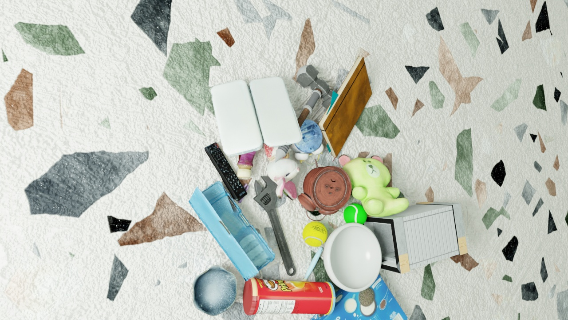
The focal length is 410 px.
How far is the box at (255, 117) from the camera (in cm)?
96.1
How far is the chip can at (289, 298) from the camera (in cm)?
100.0
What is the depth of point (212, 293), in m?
0.918
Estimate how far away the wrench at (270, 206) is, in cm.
104.8
